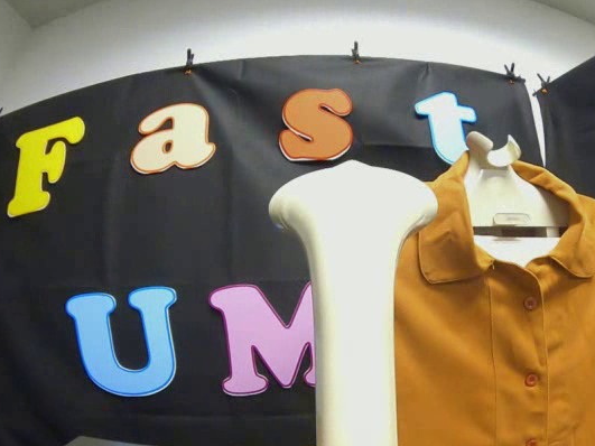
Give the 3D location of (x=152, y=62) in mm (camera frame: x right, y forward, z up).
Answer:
(-495, 1043, 631)

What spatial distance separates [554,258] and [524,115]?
3.427ft

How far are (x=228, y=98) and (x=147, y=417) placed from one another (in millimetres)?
1011

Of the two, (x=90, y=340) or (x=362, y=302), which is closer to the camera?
(x=362, y=302)

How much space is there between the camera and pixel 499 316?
0.33 meters

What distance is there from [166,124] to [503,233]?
0.92m

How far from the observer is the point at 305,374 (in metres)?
0.83

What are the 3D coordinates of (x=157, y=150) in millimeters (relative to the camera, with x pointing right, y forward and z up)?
(-385, 944, 239)

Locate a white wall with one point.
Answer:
(308, 8)

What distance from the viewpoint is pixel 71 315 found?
81.7 cm

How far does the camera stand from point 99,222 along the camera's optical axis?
0.89 m

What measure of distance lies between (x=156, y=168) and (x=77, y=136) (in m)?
0.33

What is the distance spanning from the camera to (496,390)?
0.999 ft

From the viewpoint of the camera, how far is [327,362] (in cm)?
11.8

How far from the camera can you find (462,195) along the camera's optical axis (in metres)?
0.36

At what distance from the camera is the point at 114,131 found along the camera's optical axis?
3.123 feet

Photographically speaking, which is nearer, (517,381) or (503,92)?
(517,381)

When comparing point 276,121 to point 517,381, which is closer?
point 517,381
